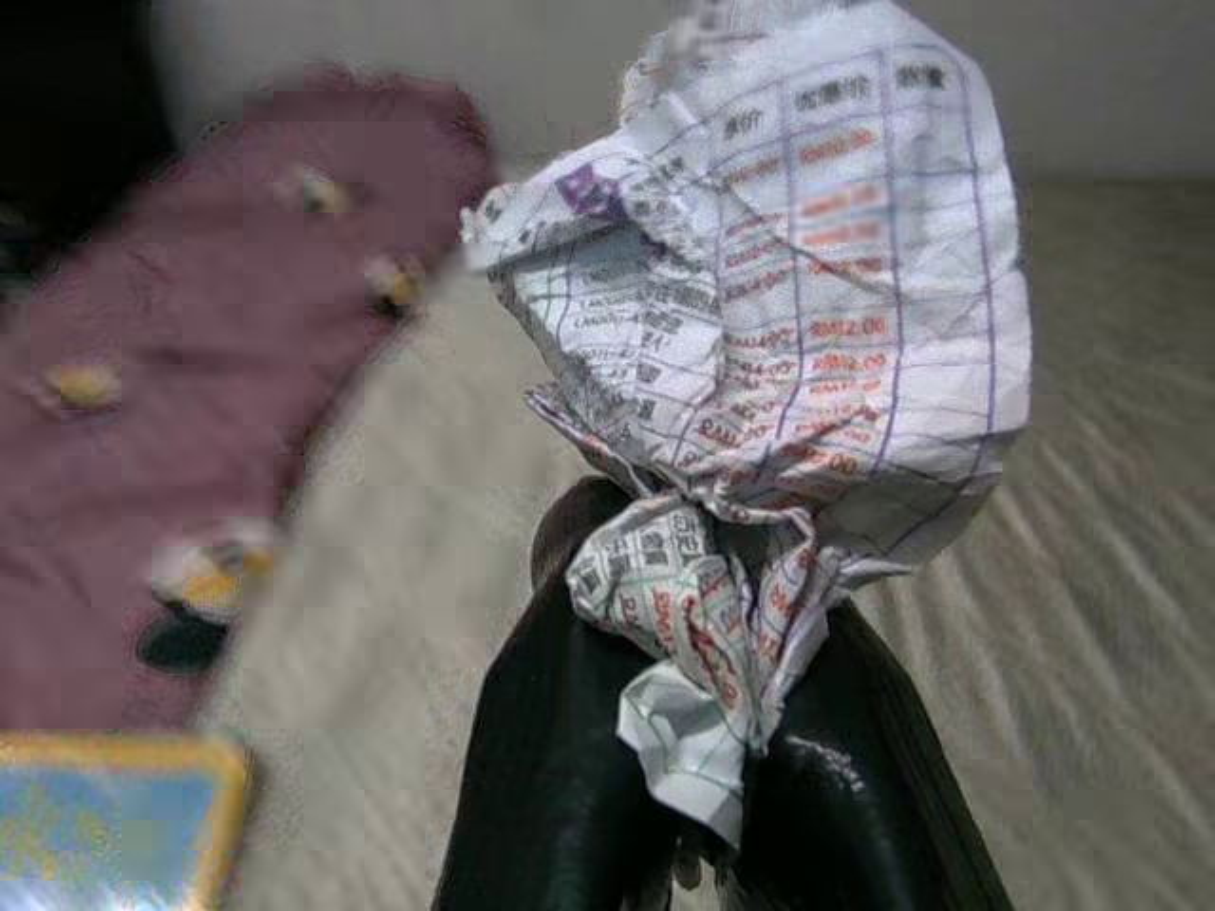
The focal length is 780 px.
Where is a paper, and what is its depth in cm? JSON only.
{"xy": [766, 285], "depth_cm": 7.2}
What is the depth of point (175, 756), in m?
0.43
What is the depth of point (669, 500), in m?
0.07
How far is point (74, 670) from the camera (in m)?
0.48
